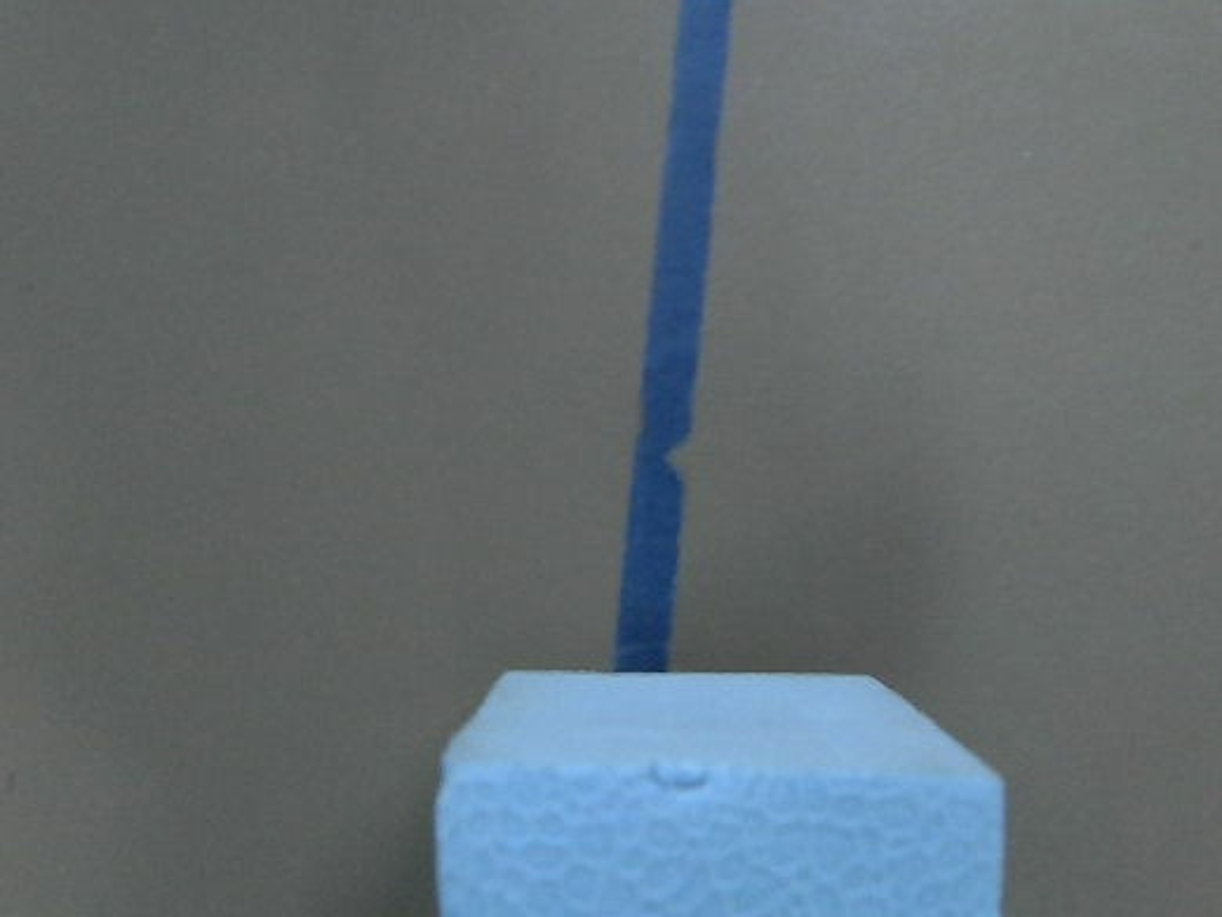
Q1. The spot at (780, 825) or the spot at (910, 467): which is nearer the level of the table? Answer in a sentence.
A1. Of the spot at (780, 825) and the spot at (910, 467), the spot at (910, 467) is lower.

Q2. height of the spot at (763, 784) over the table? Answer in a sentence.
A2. Relative to the table, the height of the spot at (763, 784) is 7.5 centimeters.

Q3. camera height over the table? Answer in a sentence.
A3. The camera is 19.7 centimeters above the table.

